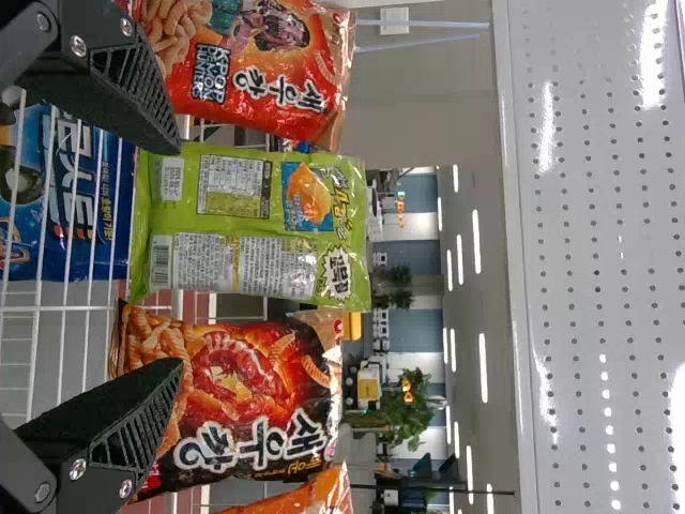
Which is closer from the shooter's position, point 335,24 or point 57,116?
point 57,116

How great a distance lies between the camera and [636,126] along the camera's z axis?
0.406 meters

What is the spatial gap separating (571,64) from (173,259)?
42.8 centimetres

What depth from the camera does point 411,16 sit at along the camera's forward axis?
1.696 m

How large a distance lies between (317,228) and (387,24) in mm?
1443

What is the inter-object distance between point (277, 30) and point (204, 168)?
160 millimetres

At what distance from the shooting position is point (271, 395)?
36.3cm

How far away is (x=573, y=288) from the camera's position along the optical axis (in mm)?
395

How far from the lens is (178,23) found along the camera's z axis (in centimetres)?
38.2

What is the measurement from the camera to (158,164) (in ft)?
1.230

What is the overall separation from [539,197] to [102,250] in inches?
16.67

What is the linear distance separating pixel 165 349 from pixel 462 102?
5.540ft

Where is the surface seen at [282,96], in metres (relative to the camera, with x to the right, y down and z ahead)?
(-0.064, -0.155, 0.412)

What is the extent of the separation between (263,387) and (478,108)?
172.5cm

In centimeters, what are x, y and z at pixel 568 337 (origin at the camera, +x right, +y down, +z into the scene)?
(20.6, 7.8, 39.0)

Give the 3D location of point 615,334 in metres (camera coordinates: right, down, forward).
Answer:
(0.248, 0.074, 0.386)

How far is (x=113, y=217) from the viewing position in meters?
0.405

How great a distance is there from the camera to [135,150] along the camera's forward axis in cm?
40.8

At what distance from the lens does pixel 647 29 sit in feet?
1.368
